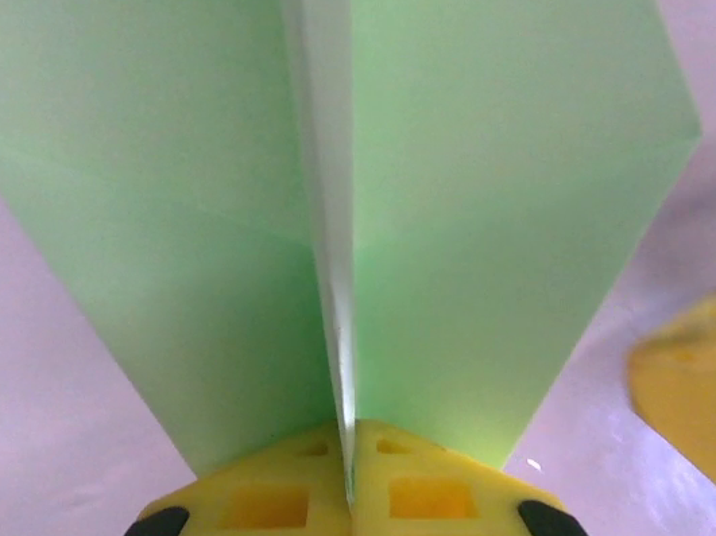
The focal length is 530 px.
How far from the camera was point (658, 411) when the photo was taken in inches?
5.23

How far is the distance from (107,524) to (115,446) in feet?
0.069

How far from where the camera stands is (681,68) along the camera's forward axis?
0.589 ft

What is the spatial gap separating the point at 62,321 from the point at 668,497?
23.1 centimetres

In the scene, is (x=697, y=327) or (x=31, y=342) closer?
(x=31, y=342)

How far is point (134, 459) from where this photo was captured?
0.133 metres

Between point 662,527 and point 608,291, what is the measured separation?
0.118 meters

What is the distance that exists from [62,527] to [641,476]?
200 millimetres

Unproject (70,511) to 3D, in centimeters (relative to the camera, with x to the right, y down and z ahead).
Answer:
(-7.1, 6.0, 13.0)

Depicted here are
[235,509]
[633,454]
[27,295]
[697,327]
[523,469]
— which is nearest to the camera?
[235,509]

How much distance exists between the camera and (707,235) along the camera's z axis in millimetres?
201

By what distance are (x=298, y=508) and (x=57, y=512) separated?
0.298ft

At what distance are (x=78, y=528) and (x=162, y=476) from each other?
0.074 feet

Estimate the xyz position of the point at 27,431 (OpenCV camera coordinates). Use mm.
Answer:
(-78, 38, 123)

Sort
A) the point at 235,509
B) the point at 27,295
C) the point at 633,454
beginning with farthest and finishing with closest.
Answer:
1. the point at 633,454
2. the point at 27,295
3. the point at 235,509

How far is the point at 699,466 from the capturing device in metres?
0.125

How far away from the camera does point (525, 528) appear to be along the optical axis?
6.0cm

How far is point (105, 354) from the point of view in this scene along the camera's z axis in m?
0.126

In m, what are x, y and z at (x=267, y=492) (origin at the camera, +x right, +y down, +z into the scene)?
(-0.012, 0.030, 0.072)

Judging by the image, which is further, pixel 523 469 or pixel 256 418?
pixel 523 469

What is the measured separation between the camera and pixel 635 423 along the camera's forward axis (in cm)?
20.3

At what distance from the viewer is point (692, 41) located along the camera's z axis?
181mm

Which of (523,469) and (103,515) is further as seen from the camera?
(523,469)
